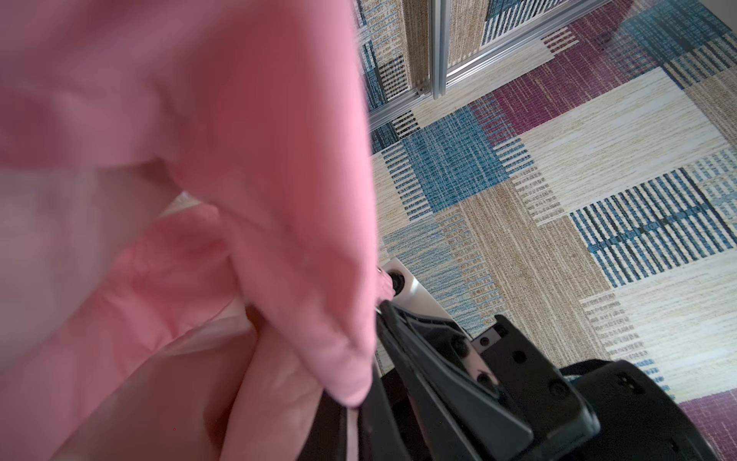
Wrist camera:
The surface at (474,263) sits 60.9 cm from the camera.
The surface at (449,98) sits 69.7 cm from the camera.
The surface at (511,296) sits 57.4 cm from the camera.
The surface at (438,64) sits 57.4 cm from the camera.
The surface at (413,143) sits 70.8 cm from the camera.
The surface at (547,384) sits 12.3 cm from the camera.
